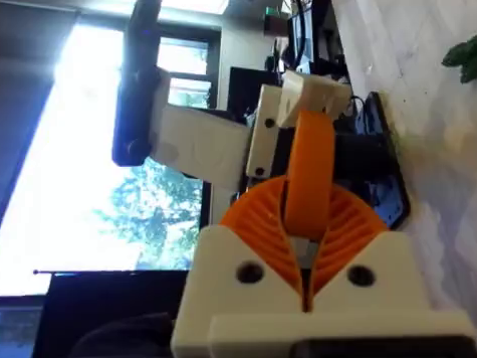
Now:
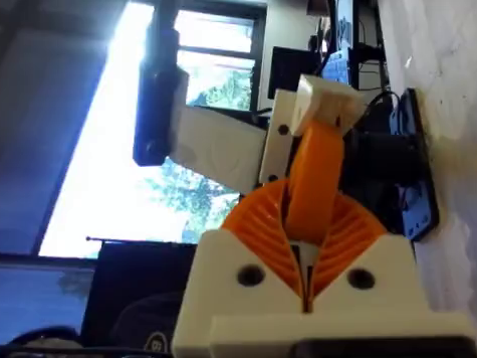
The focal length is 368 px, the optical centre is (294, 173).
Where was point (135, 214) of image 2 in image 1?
[87, 243]
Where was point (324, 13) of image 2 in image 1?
[280, 34]
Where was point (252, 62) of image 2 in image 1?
[208, 84]
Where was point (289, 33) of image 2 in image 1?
[244, 56]
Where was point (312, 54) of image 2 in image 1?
[270, 74]
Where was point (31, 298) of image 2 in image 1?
out of view
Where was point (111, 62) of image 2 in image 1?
[59, 85]
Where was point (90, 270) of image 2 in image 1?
[37, 307]
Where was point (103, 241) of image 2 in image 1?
[53, 274]
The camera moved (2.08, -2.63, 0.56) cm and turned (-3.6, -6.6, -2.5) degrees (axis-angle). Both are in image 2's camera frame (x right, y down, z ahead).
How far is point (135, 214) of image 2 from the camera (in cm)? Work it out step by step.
Match in image 1: (87, 243)
Lens distortion: small
With the camera's turn undone = (87, 243) rotated by (3.6, 6.6, 2.5) degrees = (139, 209)
Disparity in y = 209 − 214 = -5 px, too small to triangulate
Depth by eye ≈ 182.7 cm
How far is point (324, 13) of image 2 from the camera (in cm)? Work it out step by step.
Match in image 1: (280, 34)
Lens distortion: small
With the camera's turn undone = (280, 34) rotated by (3.6, 6.6, 2.5) degrees = (329, 7)
Disparity in y = 7 − 13 = -6 px, too small to triangulate
Depth by eye ≈ 116.8 cm
